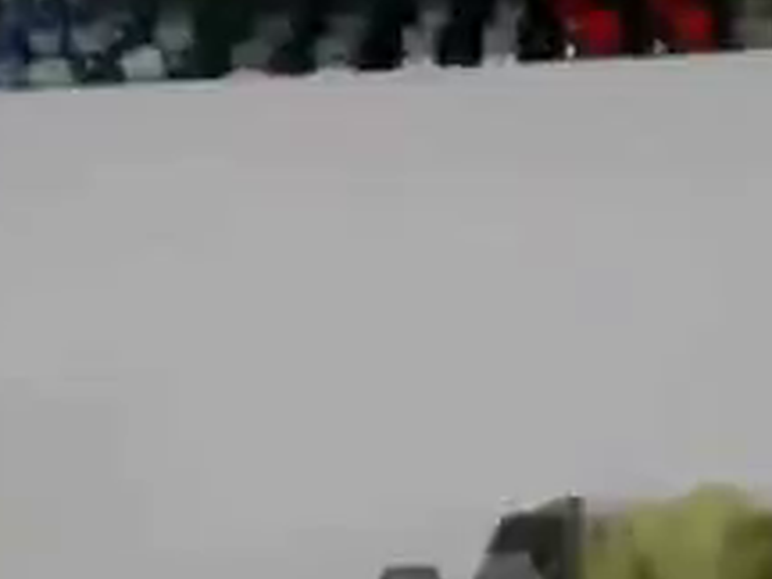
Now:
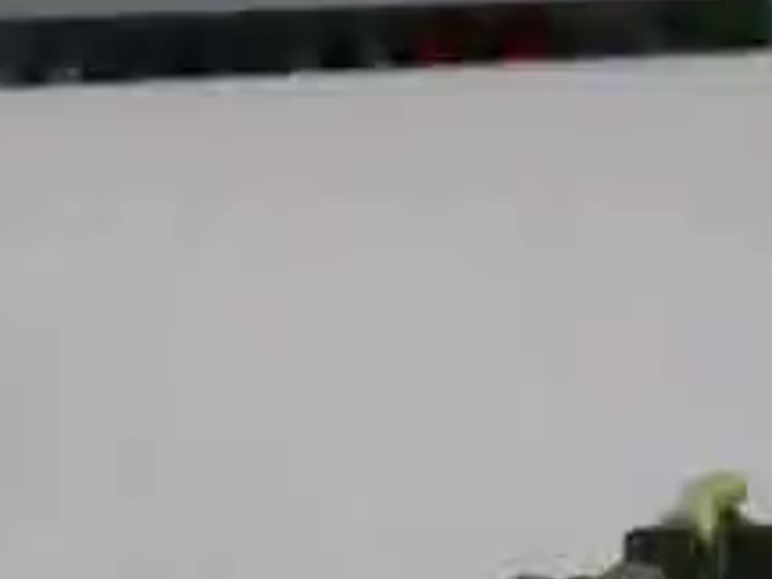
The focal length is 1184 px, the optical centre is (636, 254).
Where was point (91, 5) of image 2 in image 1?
out of view
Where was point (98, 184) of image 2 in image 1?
[90, 247]
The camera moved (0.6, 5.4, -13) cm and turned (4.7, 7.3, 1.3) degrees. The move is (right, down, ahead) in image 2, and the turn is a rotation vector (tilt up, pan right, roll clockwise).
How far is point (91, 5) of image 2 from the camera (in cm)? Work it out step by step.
Same point in image 1: out of view, so can't triangulate
Depth by eye ≈ 99.6 cm
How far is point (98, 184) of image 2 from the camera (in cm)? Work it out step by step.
Same point in image 1: (90, 247)
Lens distortion: small
With the camera's turn undone = (90, 247) rotated by (-4.7, -7.3, -1.3) degrees = (-107, 363)
Shift in x = -107 - 98 = -205 px
Pixels from centre = -107 - 636 = -743 px
Depth = (focal length * move right - pixels from centre * move ahead) / shift = (1184 * 0.6 - (-743) * (-13)) / (-205) = (710.4 - 9659) / (-205) = -8948.6 / (-205) = 43.7 cm
